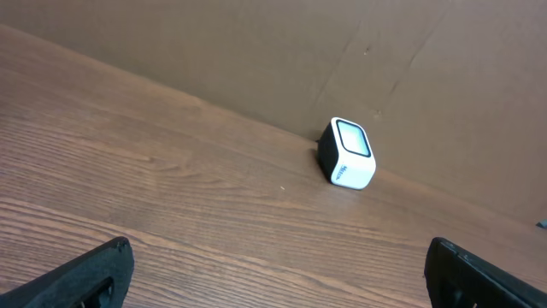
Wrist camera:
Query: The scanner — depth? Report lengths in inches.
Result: Roughly 20.3 inches.
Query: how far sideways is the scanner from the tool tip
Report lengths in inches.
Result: Right by 5.5 inches.
